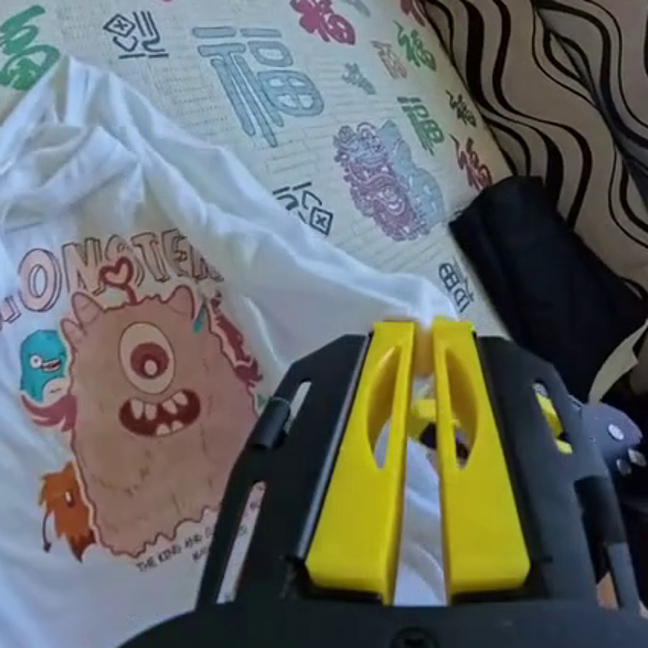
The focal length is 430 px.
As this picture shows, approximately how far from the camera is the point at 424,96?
2.178 feet

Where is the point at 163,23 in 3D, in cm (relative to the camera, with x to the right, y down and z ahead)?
(-18.5, -30.6, 37.7)

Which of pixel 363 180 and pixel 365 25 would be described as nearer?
pixel 363 180

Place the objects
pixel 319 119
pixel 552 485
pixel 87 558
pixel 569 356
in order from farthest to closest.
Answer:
pixel 569 356, pixel 319 119, pixel 87 558, pixel 552 485

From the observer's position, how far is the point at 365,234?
47.4 centimetres

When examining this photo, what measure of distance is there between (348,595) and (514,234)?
2.058 ft

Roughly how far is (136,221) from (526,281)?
52.5 centimetres

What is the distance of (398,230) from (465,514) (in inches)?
18.70

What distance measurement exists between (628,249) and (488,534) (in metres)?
0.889

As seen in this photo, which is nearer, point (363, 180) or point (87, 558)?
point (87, 558)

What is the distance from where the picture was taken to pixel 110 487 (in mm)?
269

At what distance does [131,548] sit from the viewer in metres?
0.264

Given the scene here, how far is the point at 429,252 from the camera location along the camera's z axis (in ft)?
1.776

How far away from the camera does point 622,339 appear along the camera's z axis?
2.148 ft

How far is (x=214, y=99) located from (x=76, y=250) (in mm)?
210

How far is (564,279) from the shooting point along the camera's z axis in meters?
0.624

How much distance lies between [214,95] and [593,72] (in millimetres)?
741

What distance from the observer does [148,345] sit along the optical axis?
30.8 centimetres

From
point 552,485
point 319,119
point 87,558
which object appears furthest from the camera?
point 319,119

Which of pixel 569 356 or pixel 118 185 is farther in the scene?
pixel 569 356

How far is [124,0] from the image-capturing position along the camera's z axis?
35.1 cm

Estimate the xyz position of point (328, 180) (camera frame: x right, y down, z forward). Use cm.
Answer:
(0.2, -15.8, 46.2)

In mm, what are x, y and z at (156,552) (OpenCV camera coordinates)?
(-125, 158, 272)
